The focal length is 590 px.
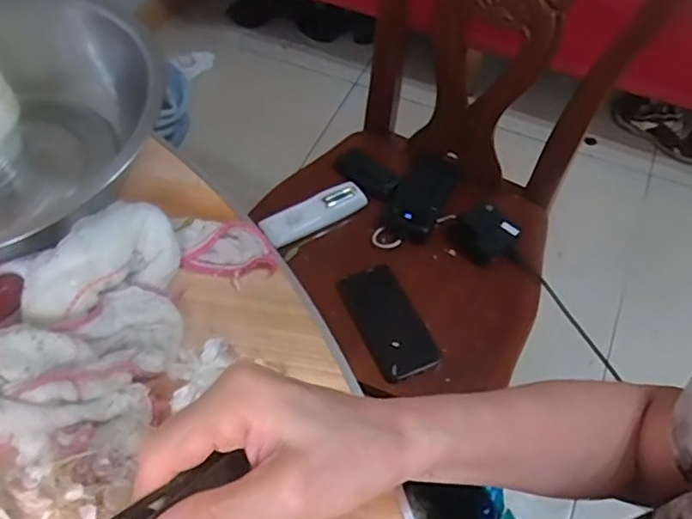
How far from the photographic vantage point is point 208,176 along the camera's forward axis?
1351 millimetres

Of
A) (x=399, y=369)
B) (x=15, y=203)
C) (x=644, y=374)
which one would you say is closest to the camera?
(x=15, y=203)

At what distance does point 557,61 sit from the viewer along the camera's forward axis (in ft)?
4.420

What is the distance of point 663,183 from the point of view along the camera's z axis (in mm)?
1416

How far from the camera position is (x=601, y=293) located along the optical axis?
135.4 centimetres

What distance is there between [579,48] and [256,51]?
85.9 cm

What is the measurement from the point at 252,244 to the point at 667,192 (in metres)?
1.286

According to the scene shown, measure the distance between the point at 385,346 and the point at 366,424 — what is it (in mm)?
483

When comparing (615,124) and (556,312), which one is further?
(615,124)

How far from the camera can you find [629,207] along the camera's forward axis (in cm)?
142.5

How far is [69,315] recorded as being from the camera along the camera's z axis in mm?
379

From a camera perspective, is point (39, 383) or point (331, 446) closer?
point (331, 446)

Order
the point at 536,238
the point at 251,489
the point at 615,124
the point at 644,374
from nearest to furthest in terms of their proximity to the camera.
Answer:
the point at 251,489 < the point at 536,238 < the point at 644,374 < the point at 615,124

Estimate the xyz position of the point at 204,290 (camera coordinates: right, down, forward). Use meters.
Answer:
(-0.103, 0.022, 0.432)

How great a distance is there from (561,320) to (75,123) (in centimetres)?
61.1

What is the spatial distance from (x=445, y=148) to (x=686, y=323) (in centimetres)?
79.4

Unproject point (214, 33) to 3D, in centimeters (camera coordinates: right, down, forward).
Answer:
(-36.8, -63.1, 164.8)

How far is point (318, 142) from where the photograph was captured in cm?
172.8

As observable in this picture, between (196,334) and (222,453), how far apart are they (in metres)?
0.177

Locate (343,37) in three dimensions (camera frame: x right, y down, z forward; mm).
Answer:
(-6, -609, 1619)

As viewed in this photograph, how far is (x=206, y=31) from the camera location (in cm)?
164.7

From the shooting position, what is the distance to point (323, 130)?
5.631ft

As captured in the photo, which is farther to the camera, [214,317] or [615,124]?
[615,124]
